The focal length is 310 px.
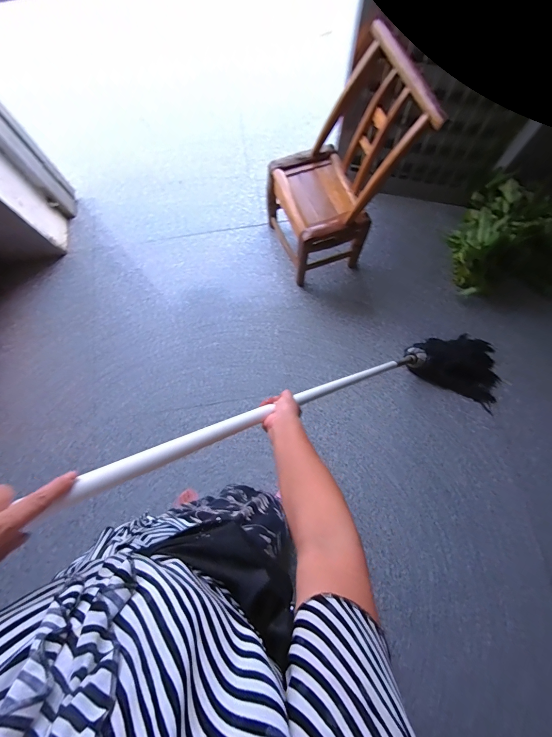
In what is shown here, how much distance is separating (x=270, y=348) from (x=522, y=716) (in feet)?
4.90

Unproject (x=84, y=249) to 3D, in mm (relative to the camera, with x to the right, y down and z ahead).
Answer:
(-849, -526, 1369)

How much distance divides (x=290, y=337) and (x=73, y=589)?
109.4 centimetres

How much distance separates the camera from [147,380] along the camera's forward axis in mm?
1232

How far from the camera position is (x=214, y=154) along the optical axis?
146.6 centimetres

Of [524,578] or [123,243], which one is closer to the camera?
[524,578]

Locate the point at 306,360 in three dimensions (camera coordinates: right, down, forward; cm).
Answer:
(12.3, -3.4, 123.7)

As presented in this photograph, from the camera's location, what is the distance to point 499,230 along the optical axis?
1.04m

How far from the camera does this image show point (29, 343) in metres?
1.26

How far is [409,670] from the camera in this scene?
985mm

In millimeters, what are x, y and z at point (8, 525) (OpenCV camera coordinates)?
(-208, 122, 240)

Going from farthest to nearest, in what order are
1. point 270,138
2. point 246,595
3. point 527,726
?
point 270,138
point 527,726
point 246,595

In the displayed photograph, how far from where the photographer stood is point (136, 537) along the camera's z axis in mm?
412

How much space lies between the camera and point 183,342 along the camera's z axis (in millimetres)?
1269

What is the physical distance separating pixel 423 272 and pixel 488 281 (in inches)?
9.15

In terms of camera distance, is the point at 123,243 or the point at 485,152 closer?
the point at 485,152

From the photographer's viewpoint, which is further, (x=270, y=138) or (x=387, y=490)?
(x=270, y=138)

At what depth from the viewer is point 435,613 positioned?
3.433ft

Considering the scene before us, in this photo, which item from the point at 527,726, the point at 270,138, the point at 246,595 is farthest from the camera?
the point at 270,138

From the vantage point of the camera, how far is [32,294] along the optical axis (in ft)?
4.31

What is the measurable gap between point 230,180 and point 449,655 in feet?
6.57

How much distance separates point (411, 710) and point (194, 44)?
10.199ft

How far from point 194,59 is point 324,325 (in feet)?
5.91
